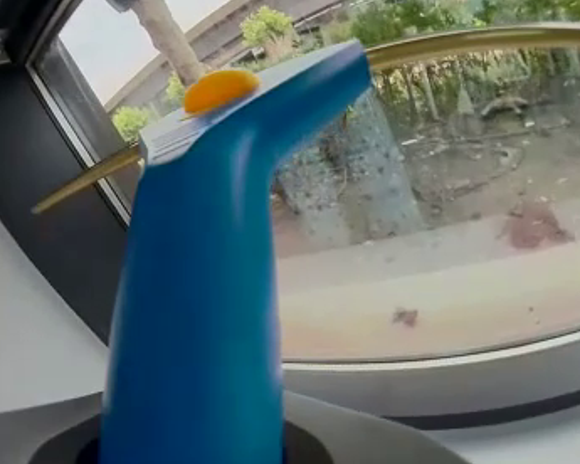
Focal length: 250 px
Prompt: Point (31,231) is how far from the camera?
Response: That's 162 millimetres.

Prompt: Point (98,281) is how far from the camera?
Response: That's 226 millimetres.

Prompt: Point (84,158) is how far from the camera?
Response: That's 238 millimetres.

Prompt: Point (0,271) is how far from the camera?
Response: That's 149 millimetres.

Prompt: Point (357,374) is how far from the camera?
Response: That's 357 millimetres.

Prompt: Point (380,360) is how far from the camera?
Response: That's 363 millimetres.

